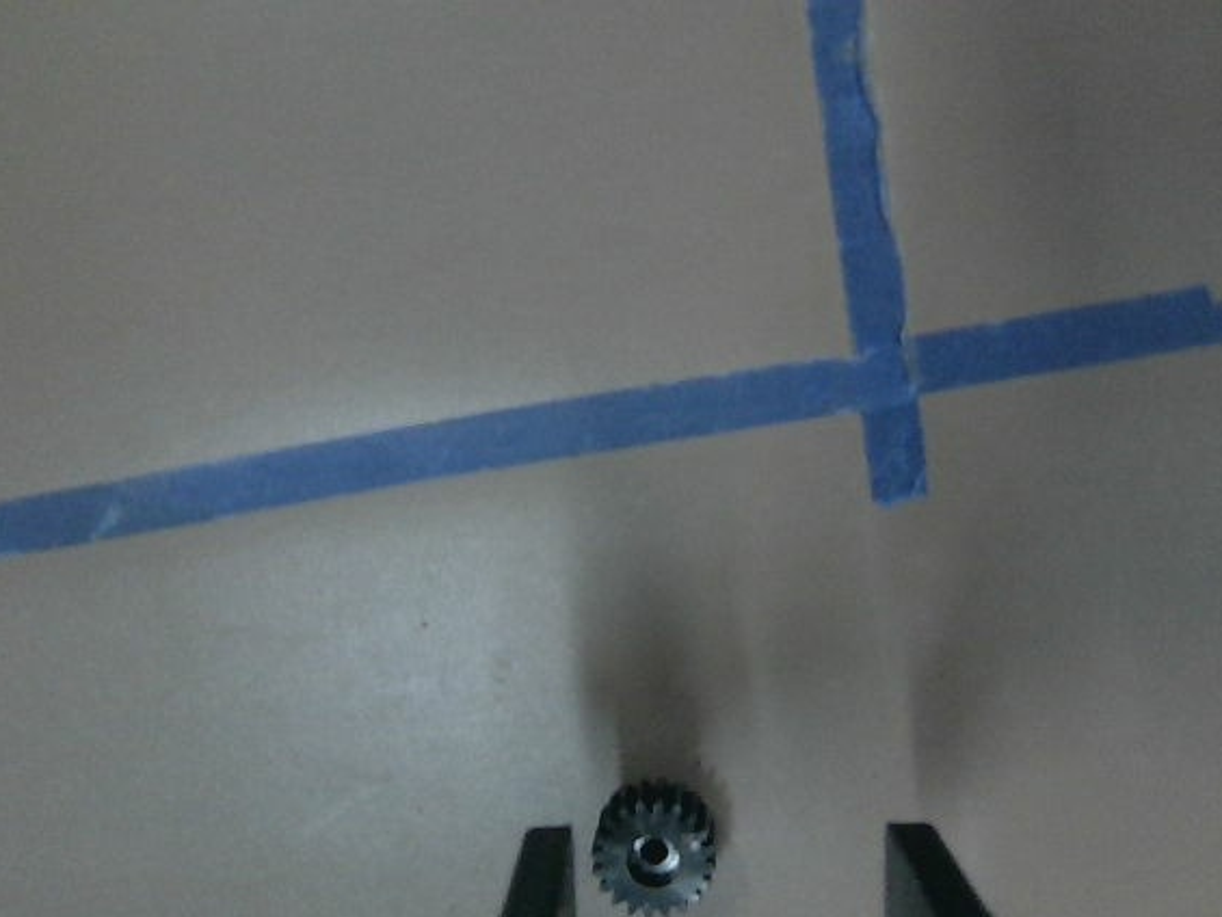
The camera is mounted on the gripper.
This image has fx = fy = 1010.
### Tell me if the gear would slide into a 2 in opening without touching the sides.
yes

